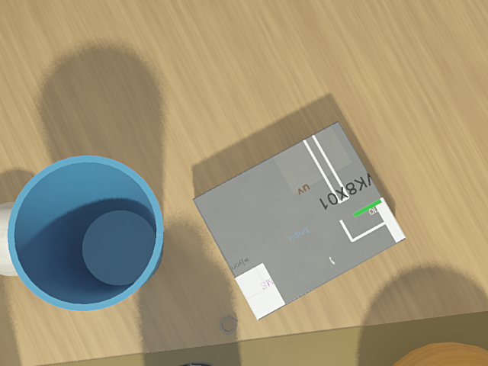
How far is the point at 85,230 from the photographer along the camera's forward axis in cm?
42.8

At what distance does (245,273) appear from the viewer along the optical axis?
1.320 ft

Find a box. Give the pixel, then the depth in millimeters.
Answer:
(298, 219), 407 millimeters

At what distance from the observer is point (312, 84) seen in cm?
44.7

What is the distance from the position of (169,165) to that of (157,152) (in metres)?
0.010

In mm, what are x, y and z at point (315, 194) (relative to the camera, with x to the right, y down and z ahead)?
(38, 6, 409)

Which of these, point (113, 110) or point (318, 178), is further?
point (113, 110)

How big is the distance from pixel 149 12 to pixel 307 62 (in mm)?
98

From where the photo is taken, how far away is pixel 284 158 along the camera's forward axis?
0.412 m

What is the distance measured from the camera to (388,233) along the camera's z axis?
1.330ft

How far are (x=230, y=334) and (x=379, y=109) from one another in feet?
0.505

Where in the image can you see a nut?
(222, 328)

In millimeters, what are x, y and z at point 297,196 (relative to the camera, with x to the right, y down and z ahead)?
(29, 7, 409)

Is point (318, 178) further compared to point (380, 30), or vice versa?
point (380, 30)

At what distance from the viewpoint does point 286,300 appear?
0.400 m

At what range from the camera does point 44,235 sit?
372 mm

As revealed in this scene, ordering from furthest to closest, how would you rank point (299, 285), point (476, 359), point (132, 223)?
1. point (132, 223)
2. point (299, 285)
3. point (476, 359)

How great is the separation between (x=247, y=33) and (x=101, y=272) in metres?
0.162

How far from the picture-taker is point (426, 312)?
0.427 m
